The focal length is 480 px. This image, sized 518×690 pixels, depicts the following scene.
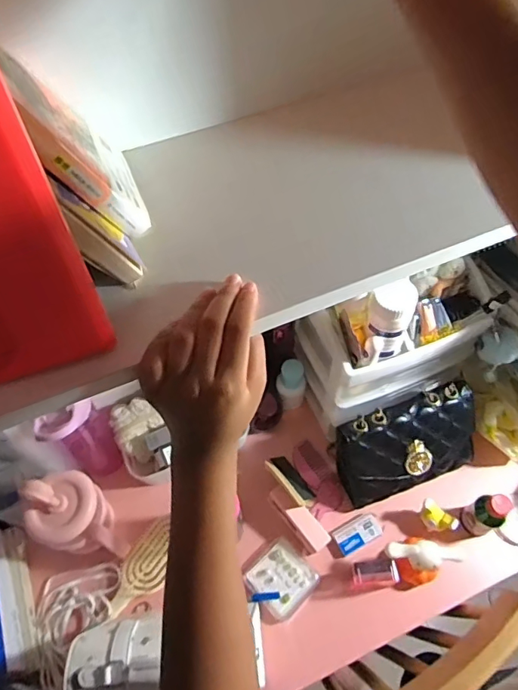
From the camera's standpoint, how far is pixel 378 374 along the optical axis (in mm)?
628

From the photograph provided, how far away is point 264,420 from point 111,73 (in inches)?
20.62

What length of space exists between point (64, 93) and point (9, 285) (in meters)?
0.209

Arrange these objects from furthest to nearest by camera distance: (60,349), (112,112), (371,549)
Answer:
(371,549) > (112,112) > (60,349)

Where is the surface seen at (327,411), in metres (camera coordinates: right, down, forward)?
(0.106, 0.103, 0.743)

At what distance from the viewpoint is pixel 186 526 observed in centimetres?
35.0

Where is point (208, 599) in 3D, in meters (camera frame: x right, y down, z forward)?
(-0.035, 0.176, 0.332)

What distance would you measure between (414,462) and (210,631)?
456 millimetres

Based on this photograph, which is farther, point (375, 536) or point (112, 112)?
point (375, 536)

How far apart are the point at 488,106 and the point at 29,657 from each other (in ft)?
2.502

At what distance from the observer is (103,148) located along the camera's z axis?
381 mm

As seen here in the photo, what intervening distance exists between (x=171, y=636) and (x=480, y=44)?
0.408 m

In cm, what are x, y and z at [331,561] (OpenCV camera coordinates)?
(10.6, 31.5, 70.0)

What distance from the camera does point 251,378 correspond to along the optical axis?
0.350m

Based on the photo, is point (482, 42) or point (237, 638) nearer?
point (482, 42)

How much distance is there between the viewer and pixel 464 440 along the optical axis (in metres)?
0.725

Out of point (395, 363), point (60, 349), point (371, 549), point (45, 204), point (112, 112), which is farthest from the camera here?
point (371, 549)

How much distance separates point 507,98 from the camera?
0.828ft

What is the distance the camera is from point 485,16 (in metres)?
0.243

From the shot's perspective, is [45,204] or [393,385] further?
[393,385]

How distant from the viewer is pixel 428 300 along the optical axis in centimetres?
64.2

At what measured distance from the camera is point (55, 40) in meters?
0.355
